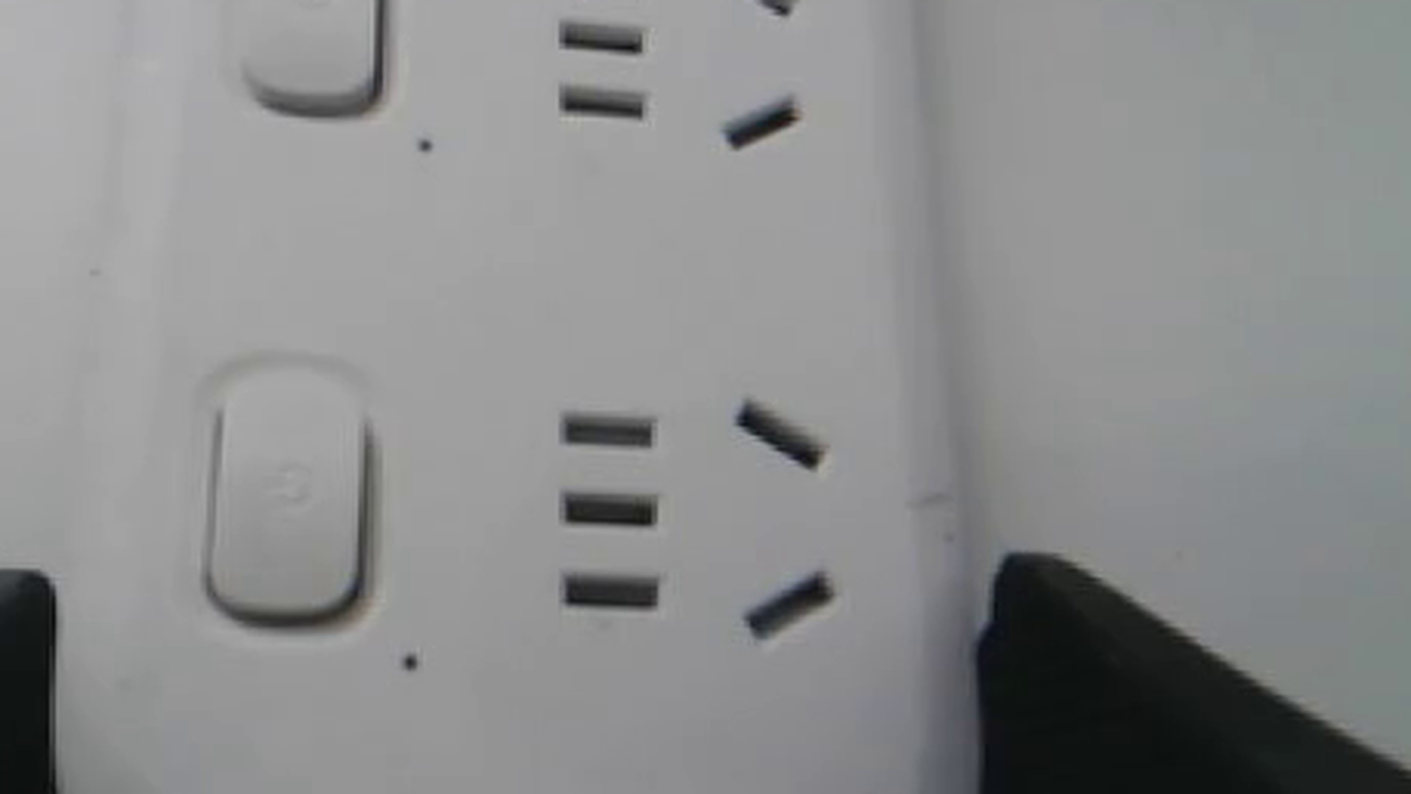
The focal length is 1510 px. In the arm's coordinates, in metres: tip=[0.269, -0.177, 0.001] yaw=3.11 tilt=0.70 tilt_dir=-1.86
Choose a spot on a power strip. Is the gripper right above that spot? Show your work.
Power strip: at (514, 591)
Where the gripper would land: (525, 734)
Gap right in the image ≈ -0.002 m
Gap up in the image ≈ 0.010 m
Image right, in the arm's axes = (cos(yaw), sin(yaw)) = (cos(3.11), sin(3.11)) = (-1.000, 0.032)
Image up, in the arm's axes = (-sin(yaw), cos(yaw)) = (-0.032, -1.000)
Move = gap right × image right + gap up × image up = -0.002 × (-1.000, 0.032) + 0.010 × (-0.032, -1.000) = (0.002, -0.010) m
Target = tip + move = (0.269, -0.177) + (0.002, -0.010) = (0.271, -0.187) m
Length of the move = √(0.002² + (-0.010)²) = 0.010 m
Lined up (within 0.02 m)? 0.010 < 0.02, so yes
